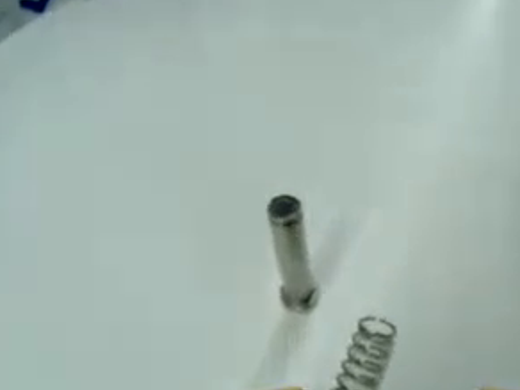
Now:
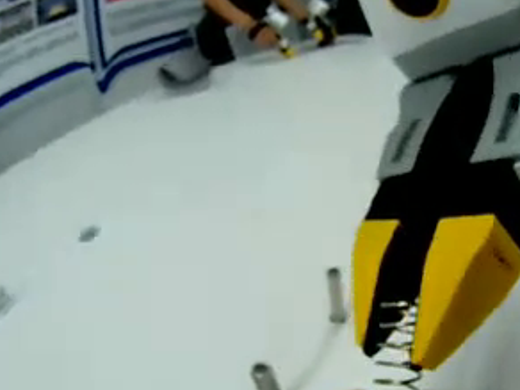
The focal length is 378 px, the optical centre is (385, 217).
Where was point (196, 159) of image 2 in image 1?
[104, 48]
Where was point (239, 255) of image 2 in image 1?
[128, 174]
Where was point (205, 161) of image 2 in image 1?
[114, 48]
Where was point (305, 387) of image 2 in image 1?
out of view
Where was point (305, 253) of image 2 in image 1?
[235, 162]
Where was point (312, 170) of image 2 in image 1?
[256, 42]
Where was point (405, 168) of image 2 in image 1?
moved
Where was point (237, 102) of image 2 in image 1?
out of view
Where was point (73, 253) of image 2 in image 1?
out of view
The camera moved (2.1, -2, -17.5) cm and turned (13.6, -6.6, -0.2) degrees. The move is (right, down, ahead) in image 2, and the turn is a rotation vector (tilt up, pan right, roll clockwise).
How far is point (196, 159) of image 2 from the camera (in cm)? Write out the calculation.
In image 1: (104, 48)
Lens distortion: too large to triangulate
Depth ≈ 58.4 cm
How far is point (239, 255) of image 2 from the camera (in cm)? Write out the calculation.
In image 1: (128, 174)
Lens distortion: too large to triangulate
Depth ≈ 39.2 cm
